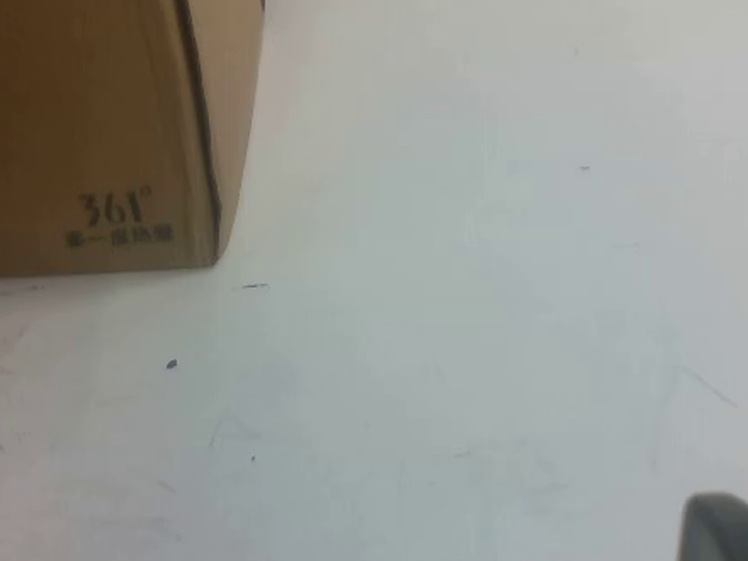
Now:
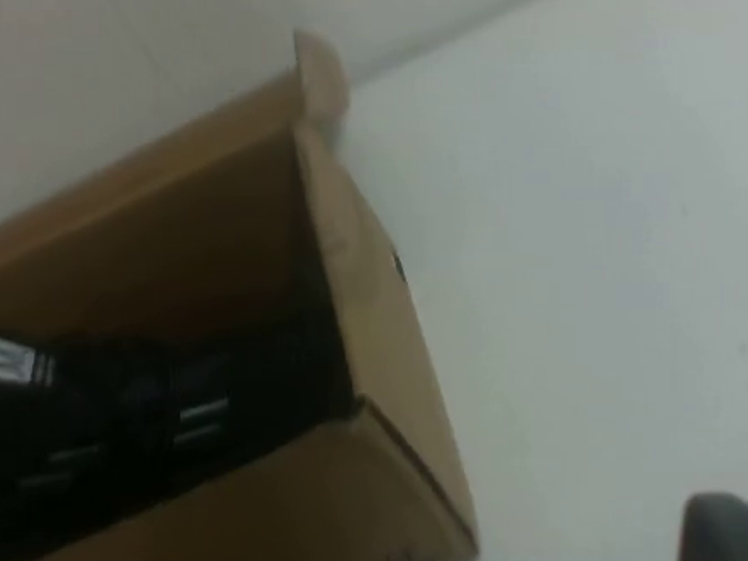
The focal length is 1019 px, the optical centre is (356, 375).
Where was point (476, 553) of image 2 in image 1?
[216, 257]
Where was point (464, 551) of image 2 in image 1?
[204, 242]
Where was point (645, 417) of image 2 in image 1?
[454, 207]
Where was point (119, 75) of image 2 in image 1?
out of view
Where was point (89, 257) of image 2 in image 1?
out of view
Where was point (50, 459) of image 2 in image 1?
out of view
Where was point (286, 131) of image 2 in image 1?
out of view
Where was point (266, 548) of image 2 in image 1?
out of view
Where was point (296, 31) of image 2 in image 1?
out of view
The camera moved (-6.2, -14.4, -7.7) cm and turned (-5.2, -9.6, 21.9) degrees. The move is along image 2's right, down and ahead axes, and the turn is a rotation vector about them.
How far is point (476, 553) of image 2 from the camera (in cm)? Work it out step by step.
Same point in image 1: (216, 257)
Lens distortion: small
With the camera's turn undone = (216, 257) rotated by (5.2, 9.6, -21.9) degrees = (332, 195)
Disparity in y = 195 - 553 = -358 px
Pixels from centre = 195 - 375 = -180 px
Depth = (focal length × move down - pixels from centre × move ahead) / disparity = (1019 × (-14.4) - (-180) × (-7.7)) / (-358) = (-14673.6 - 1386) / (-358) = -16059.6 / (-358) = 44.9 cm
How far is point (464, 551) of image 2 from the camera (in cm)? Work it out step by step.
Same point in image 1: (204, 242)
Lens distortion: small
With the camera's turn undone = (204, 242) rotated by (5.2, 9.6, -21.9) degrees = (315, 186)
Disparity in y = 186 - 551 = -365 px
Pixels from centre = 186 - 375 = -189 px
Depth = (focal length × move down - pixels from centre × move ahead) / disparity = (1019 × (-14.4) - (-189) × (-7.7)) / (-365) = (-14673.6 - 1455.3) / (-365) = -16128.9 / (-365) = 44.2 cm
